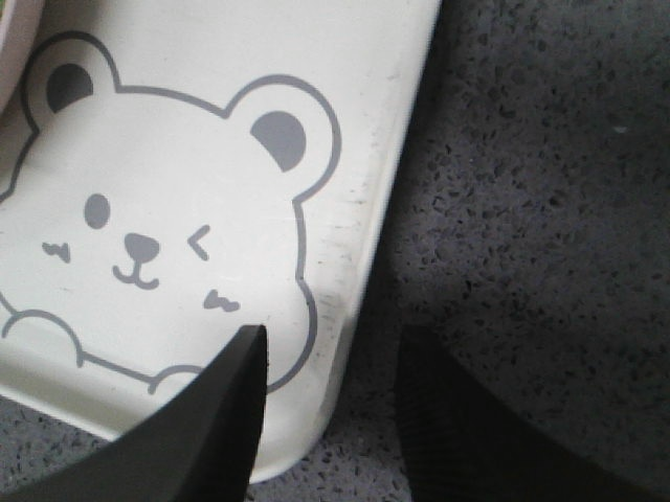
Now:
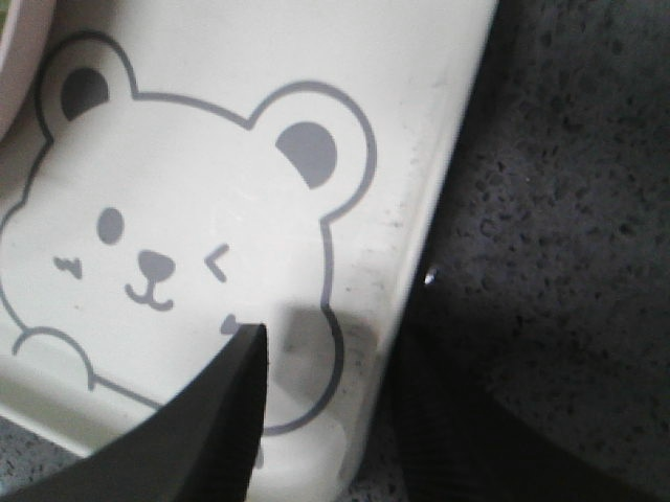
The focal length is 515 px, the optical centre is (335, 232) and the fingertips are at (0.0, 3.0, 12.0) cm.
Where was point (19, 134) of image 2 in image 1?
[6, 126]
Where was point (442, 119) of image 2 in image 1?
[396, 108]
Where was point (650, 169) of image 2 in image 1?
[572, 149]
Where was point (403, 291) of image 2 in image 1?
[368, 262]
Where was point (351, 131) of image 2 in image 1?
[318, 118]
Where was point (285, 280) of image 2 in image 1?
[262, 256]
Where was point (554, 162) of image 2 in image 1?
[493, 144]
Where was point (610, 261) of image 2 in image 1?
[542, 230]
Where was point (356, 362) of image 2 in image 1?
[328, 327]
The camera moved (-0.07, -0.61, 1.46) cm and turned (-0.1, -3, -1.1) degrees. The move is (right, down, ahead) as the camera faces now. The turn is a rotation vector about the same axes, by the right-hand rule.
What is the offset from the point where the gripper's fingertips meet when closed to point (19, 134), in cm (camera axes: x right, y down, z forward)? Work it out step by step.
In image 1: (6, 126)
Lens distortion: small
Corrected for the turn = (6, 126) rotated by (0.1, 3, 1.1) degrees = (45, 123)
Parallax in x = 45 − 19 = 26 px
Pixels from centre = 45 − 335 = -290 px
Depth = (focal length × move right − pixels from centre × move ahead) ÷ parallax = (515 × (-0.07) − (-290) × 1.46) ÷ 26 = (-36.05 − (-423.4)) ÷ 26 = 387.35 ÷ 26 = 14.9 cm
Right of the camera = (x − centre x) × depth ÷ focal length = (19 − 335) × 14.9 ÷ 515 = -9.1 cm
Down from the camera = (y − centre y) × depth ÷ focal length = (134 − 232) × 14.9 ÷ 515 = -2.8 cm
Offset = (right, down, depth) − fingertips = (-9.1, -2.8, 14.9) − (0.0, 3.0, 12.0) = (-9.1, -5.8, 2.9) cm
Between the fingers? no
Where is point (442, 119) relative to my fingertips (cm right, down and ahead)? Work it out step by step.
In image 1: (396, 108)
Lens distortion: small
Corrected for the turn = (396, 108) rotated by (0.1, 3, 1.1) degrees = (426, 108)
Parallax in x = 426 − 442 = -16 px
Pixels from centre = 426 − 335 = 91 px
Depth = (focal length × move right − pixels from centre × move ahead) ÷ parallax = (515 × (-0.07) − 91 × 1.46) ÷ (-16) = (-36.05 − 132.86) ÷ (-16) = -168.91 ÷ (-16) = 10.6 cm
Right of the camera = (x − centre x) × depth ÷ focal length = (442 − 335) × 10.6 ÷ 515 = 2.2 cm
Down from the camera = (y − centre y) × depth ÷ focal length = (119 − 232) × 10.6 ÷ 515 = -2.3 cm
Offset = (right, down, depth) − fingertips = (2.2, -2.3, 10.6) − (0.0, 3.0, 12.0) = (2.2, -5.3, -1.4) cm
Between the fingers? no
